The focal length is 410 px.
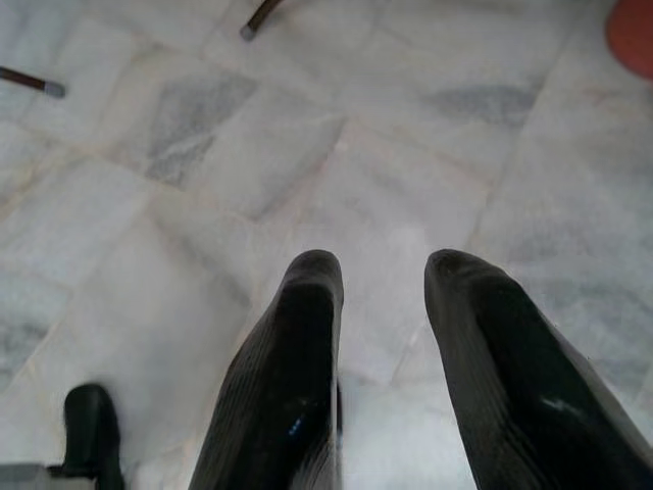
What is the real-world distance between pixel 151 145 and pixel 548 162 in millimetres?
718

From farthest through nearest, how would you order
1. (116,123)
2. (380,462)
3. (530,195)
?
(116,123)
(530,195)
(380,462)

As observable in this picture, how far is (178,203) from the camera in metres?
0.718

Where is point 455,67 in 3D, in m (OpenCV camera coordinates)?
(0.245, -0.337, 0.799)

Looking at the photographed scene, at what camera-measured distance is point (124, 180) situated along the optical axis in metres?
0.739

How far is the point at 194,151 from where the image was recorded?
746mm

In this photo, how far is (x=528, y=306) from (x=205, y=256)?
66.8 centimetres

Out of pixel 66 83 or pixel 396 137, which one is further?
pixel 66 83

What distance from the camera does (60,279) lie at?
0.693 metres

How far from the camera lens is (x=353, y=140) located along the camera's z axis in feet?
2.424

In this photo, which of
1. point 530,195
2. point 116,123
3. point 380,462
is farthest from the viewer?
point 116,123

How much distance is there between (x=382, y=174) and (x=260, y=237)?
0.237 metres

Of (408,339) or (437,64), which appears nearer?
(408,339)

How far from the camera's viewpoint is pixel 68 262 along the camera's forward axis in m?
0.700

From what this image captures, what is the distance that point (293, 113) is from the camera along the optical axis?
760mm

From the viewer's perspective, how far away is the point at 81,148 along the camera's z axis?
0.771 m

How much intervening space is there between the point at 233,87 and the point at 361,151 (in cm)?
28.3

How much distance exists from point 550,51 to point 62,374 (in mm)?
1069

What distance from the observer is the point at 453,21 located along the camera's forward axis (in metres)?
0.834

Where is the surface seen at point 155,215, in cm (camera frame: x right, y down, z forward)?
(-30.5, -4.3, 71.4)

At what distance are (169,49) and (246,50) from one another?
16.0 cm

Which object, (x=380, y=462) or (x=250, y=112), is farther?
(x=250, y=112)

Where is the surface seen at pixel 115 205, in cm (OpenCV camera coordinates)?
(-38.1, -6.2, 72.5)
